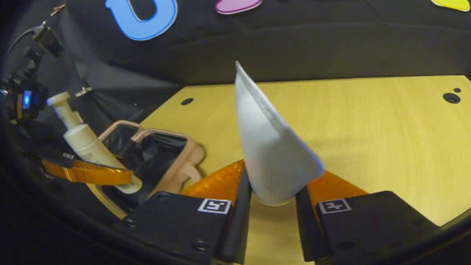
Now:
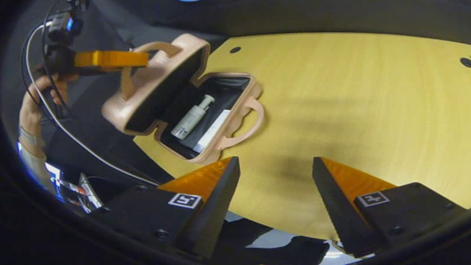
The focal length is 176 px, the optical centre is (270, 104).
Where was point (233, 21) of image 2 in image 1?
[181, 68]
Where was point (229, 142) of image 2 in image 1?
hidden
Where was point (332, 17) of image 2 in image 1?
[290, 60]
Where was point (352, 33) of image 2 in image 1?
[315, 78]
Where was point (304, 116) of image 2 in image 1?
hidden
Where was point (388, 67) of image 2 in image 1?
[362, 115]
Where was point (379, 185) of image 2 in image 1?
on the gripper
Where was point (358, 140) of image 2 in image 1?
hidden
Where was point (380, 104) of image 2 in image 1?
[357, 166]
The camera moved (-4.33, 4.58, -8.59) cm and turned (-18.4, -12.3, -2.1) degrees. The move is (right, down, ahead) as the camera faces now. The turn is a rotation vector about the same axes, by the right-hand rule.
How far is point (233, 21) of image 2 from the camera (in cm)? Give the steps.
Match in image 1: (181, 68)
Lens distortion: too large to triangulate
Depth by eye ≈ 61.7 cm
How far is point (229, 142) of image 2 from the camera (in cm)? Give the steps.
Match in image 1: hidden, so can't triangulate
Depth by eye ≈ 38.0 cm
